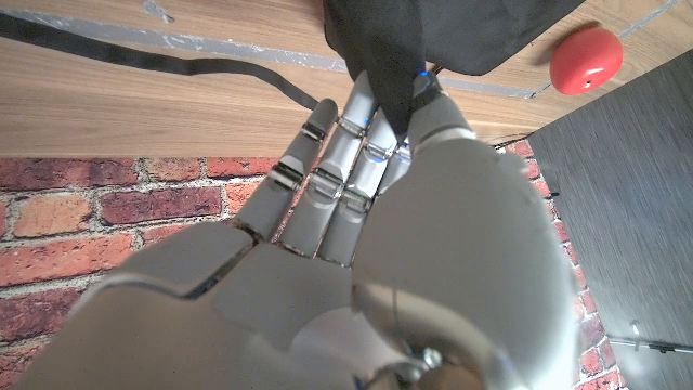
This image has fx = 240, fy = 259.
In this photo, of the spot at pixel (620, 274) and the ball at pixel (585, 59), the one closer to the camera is the ball at pixel (585, 59).
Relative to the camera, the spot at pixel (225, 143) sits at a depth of 17.3 inches.
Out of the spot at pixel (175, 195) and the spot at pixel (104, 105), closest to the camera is the spot at pixel (104, 105).
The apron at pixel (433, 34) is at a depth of 10.8 inches.
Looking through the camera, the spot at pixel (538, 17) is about 10.6 inches away.
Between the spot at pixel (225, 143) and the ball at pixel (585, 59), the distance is 22.1 inches.
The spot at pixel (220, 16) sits 9.2 inches from the camera.
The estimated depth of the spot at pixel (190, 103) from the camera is 13.1 inches.
